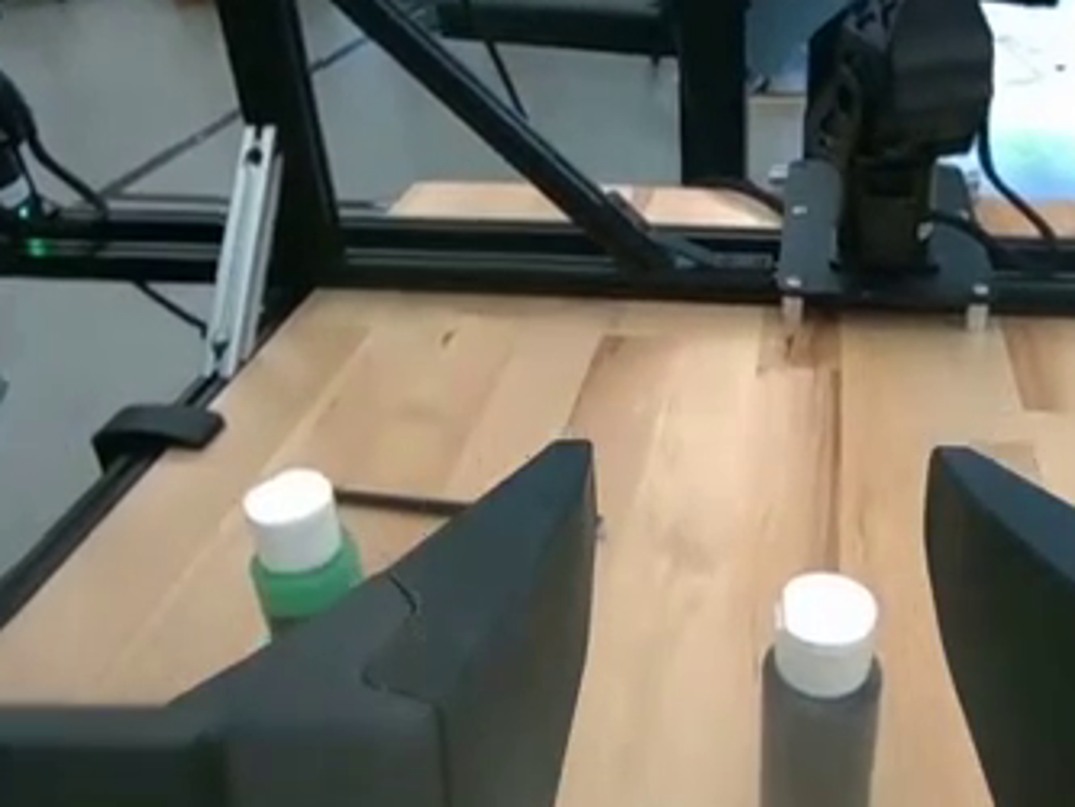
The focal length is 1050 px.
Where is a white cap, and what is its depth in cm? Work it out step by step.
Pixel: (824, 647)
Edges: (820, 695), (829, 576)
Size in pixels = √((829 - 820)² + (695 - 576)²) = 119 px
Physical size ≈ 3.1 cm
Distance from the camera = focal length · physical size / size in pixels = 1050 · 3.1 / 119 = 27.4 cm
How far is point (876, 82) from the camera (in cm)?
55.9
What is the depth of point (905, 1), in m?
0.540
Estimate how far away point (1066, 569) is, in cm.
7.7
